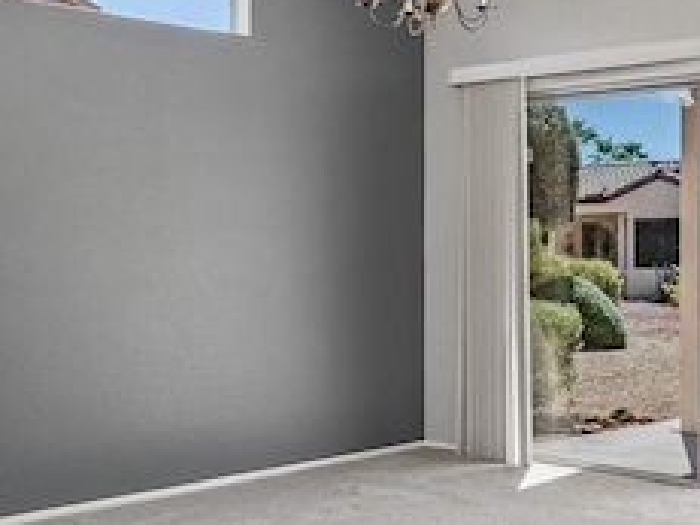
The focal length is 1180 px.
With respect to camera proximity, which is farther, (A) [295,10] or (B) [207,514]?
(A) [295,10]

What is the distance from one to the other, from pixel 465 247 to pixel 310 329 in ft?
3.37

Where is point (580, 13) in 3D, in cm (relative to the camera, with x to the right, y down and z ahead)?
(125, -134, 632)

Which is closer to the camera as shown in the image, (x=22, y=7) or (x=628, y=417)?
(x=22, y=7)

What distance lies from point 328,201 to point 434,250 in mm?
864

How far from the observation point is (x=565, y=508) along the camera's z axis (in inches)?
214

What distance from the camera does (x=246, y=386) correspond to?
6.19 metres

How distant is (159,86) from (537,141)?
2146 mm

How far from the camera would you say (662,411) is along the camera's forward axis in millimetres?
6138

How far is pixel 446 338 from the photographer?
7048 millimetres

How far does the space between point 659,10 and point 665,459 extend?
233 centimetres

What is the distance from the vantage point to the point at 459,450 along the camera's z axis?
685 centimetres

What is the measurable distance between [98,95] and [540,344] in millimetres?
2807

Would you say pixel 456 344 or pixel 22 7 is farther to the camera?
pixel 456 344

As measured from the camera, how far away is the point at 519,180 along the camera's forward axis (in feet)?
21.4

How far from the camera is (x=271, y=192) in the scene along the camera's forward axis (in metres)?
6.31

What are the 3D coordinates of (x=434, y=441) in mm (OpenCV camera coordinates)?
(520, 1082, 7133)

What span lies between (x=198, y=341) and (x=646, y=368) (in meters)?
2.36

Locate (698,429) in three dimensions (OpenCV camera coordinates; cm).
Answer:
(178, 85, 592)

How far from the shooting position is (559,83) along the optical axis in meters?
6.40

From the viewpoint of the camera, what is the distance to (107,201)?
5.64 m
